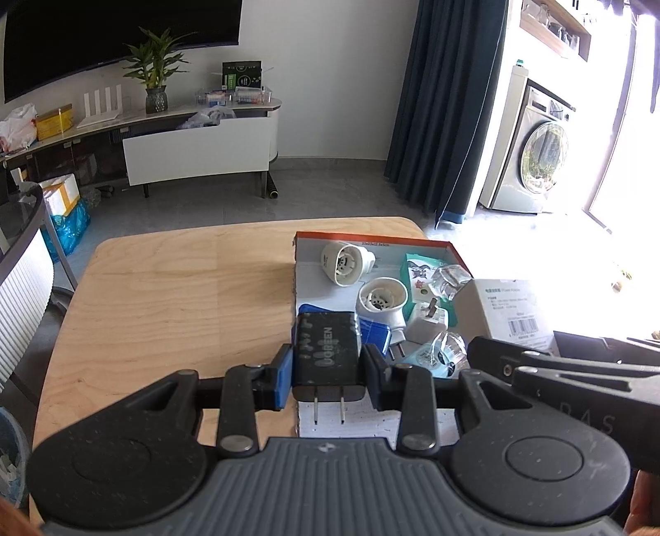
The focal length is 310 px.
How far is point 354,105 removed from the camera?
4.923ft

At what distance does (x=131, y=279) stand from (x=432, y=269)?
415mm

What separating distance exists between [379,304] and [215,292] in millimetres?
200

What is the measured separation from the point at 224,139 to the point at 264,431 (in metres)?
1.096

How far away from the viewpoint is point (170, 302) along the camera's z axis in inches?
13.60

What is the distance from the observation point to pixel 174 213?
47.91 inches

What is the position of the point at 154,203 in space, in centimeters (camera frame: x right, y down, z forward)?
(-83.4, -37.6, 126.8)

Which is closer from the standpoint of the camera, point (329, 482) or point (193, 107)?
point (329, 482)

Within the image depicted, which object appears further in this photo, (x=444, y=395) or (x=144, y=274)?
(x=144, y=274)

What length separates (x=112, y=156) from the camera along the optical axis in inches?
44.05

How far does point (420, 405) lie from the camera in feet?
0.246

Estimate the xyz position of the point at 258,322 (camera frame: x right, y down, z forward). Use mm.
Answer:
(-80, 46, 340)

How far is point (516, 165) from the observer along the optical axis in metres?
1.440

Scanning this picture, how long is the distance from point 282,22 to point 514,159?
1.429m

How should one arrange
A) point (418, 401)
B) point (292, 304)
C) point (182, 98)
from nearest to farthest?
point (418, 401) < point (292, 304) < point (182, 98)

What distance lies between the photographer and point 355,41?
4.042 ft

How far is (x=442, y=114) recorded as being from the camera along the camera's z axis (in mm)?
1158

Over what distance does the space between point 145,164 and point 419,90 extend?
128.5cm

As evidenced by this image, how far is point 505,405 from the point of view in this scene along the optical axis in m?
0.075

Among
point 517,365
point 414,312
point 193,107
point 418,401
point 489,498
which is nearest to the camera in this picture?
point 489,498

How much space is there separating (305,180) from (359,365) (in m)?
1.562

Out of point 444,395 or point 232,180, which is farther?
point 232,180

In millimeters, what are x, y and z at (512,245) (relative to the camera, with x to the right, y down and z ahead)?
(941, -190, 1376)
